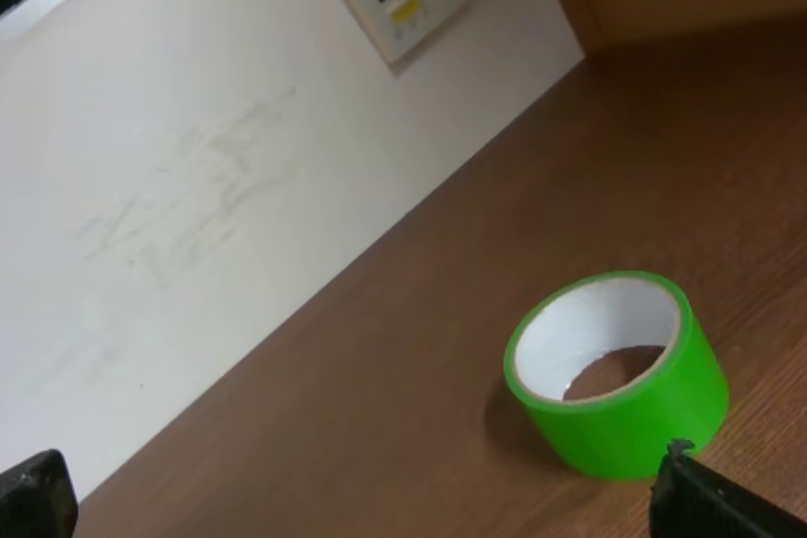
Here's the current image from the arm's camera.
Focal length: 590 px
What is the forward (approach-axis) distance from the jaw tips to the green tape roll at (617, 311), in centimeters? 19.9 centimeters forward.
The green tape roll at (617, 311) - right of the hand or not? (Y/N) Y
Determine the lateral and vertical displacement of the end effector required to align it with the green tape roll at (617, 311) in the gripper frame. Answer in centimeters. 13.1 centimeters right / 7.9 centimeters down.
